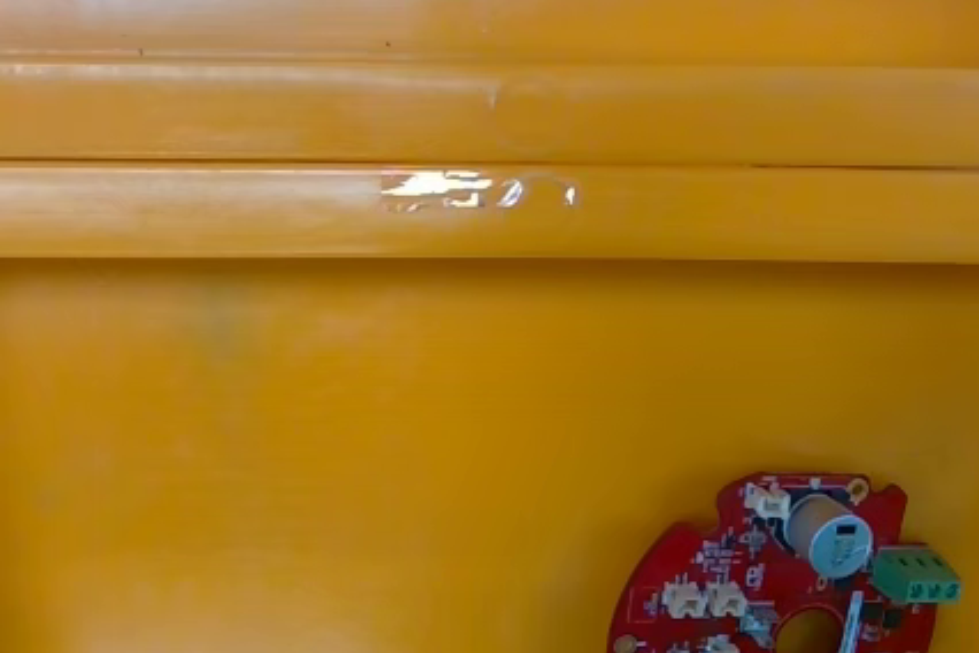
Is the silver cylindrical component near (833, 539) wider than 10 mm in width? Yep.
If we moved the silver cylindrical component instead of the camera, which way sideways would it need to go to be horizontally centred in the photo? Left.
